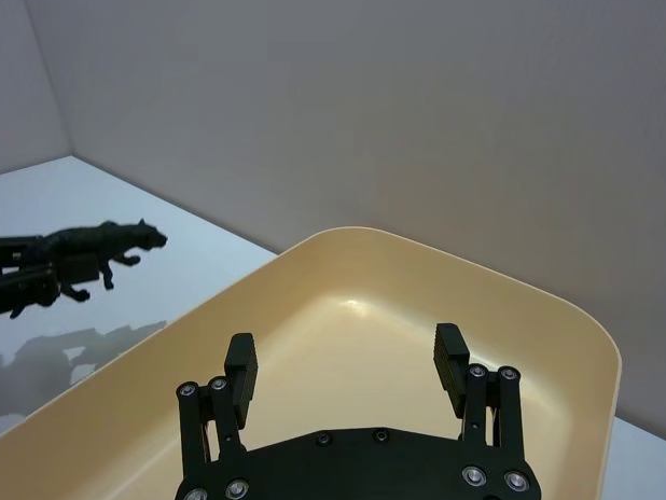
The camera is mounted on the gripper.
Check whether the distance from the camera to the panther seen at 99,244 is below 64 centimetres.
Yes
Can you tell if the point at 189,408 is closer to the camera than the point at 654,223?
Yes
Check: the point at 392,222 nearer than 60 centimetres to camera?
Yes
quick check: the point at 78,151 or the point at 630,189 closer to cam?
The point at 630,189
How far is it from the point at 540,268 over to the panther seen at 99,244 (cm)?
31.6 centimetres
